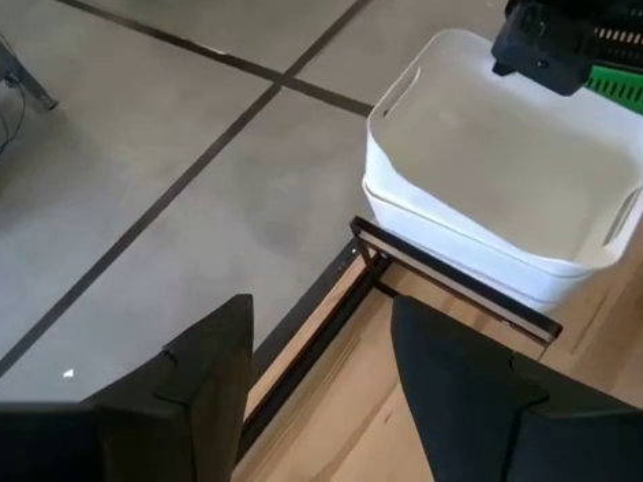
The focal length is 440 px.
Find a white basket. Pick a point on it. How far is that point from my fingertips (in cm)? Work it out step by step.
Where the fingertips would meet: pixel (332, 317), depth ≈ 11.0 cm
White basket: pixel (513, 174), depth ≈ 42.0 cm
Forward = object depth - fingertip depth = 42.0 - 11.0 = 31.0 cm
Right of the fingertips ≈ 20.3 cm
Down from the fingertips ≈ -8.2 cm
Distance = sqrt(forward^2 + right^2 + down^2) = sqrt(31.0^2 + 20.3^2 + (-8.2)^2) = 38.0 cm
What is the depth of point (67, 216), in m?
2.226
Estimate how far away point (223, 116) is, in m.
2.311
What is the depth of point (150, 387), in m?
0.062
